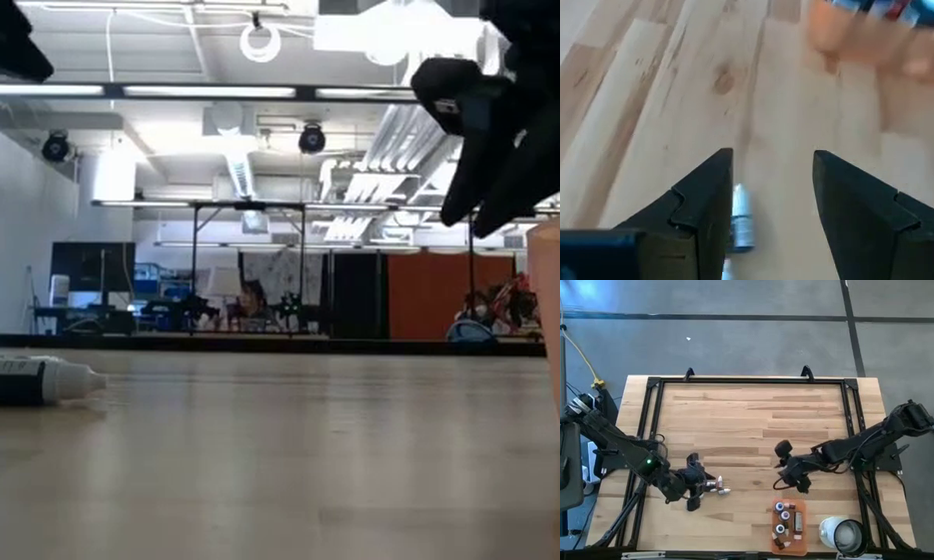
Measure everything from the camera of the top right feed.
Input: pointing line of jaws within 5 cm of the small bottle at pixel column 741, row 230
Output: No
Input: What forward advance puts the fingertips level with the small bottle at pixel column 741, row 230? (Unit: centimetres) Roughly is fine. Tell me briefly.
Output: Roughly 9 cm.
